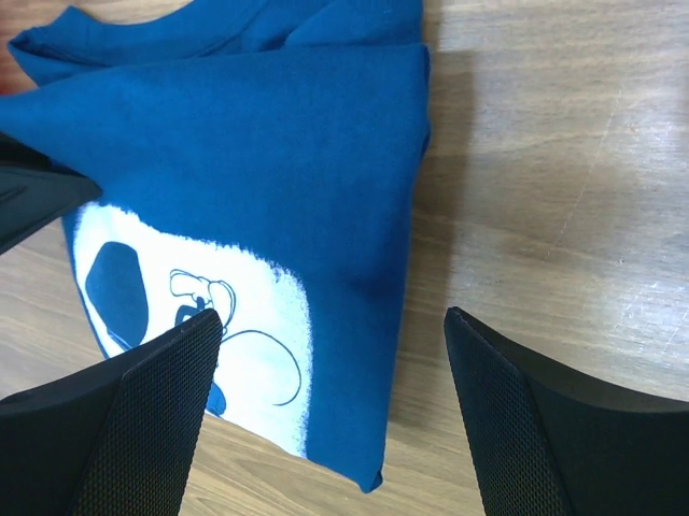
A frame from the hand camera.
how far is the blue cloth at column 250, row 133 away from the gripper tips
Use metres. No need to be exact.
0.08 metres.
